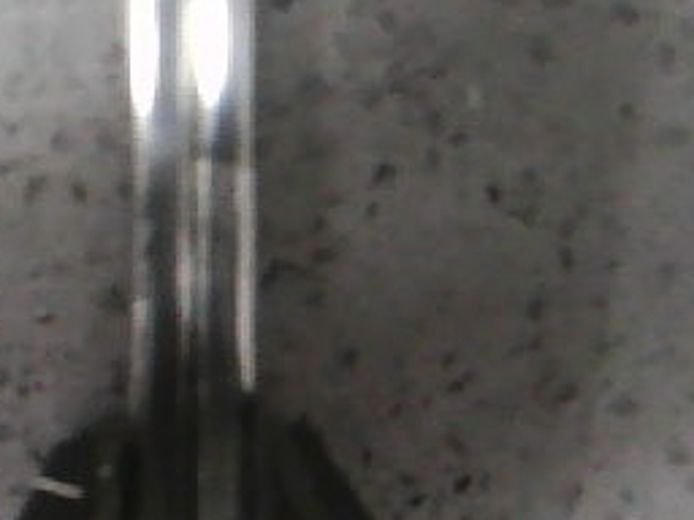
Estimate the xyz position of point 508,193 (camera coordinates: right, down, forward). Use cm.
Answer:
(1.4, -0.6, 12.2)

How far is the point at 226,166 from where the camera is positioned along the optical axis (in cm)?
11.4

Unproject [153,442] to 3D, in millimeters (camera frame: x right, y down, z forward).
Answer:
(-18, 17, 123)

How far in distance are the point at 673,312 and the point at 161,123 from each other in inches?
2.05

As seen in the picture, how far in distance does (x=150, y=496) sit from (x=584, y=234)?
0.154 ft

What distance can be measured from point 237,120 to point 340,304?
2.0 cm

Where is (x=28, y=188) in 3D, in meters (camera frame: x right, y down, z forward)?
(-0.027, -0.006, 0.111)

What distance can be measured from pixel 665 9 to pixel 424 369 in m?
0.04

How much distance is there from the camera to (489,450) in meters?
0.13

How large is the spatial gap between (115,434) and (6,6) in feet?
0.13

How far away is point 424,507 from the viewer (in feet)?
0.43

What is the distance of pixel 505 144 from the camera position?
12.0 centimetres

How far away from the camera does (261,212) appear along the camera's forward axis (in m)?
0.12

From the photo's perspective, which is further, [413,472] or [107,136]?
[413,472]

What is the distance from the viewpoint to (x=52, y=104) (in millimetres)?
108

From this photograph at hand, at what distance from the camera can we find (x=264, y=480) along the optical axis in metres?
0.10

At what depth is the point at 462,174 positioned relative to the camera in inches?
4.72

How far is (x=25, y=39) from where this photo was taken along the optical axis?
106mm
